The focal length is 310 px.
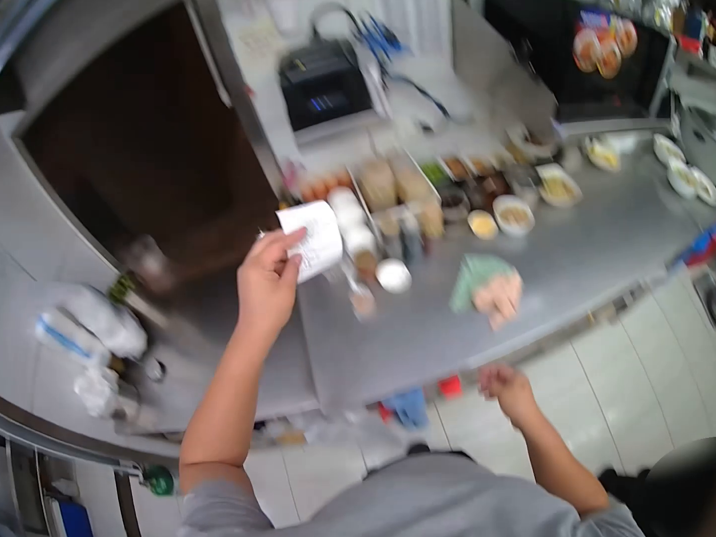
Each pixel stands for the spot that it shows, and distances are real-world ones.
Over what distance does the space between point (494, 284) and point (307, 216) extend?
49.3 centimetres

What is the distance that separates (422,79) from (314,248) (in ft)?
2.012

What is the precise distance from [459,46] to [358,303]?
0.706 m

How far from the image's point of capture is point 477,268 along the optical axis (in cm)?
70.6

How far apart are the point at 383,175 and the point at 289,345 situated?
18.01 inches

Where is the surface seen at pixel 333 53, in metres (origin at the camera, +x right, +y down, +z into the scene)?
(-0.049, -0.361, 0.422)

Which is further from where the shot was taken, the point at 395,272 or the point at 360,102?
the point at 395,272

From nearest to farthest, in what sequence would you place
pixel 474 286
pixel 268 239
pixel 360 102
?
pixel 268 239 < pixel 360 102 < pixel 474 286

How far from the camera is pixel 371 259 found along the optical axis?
736 mm

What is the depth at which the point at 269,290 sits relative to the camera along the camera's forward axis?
0.321 meters

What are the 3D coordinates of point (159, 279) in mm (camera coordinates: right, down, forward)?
(-715, 38, 930)

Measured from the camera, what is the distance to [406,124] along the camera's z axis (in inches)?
30.96

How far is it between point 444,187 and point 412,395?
0.550m

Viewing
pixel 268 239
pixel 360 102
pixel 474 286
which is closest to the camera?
pixel 268 239

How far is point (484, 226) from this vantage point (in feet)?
2.546

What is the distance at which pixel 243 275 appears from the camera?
325 mm

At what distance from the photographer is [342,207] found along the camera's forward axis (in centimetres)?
84.4

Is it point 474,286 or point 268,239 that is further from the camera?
point 474,286

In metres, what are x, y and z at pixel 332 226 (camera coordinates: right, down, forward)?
(-0.034, -0.055, 0.400)

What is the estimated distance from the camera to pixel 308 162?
32.26 inches

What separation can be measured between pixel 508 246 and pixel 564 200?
0.876 ft

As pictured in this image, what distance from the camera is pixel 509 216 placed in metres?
0.756
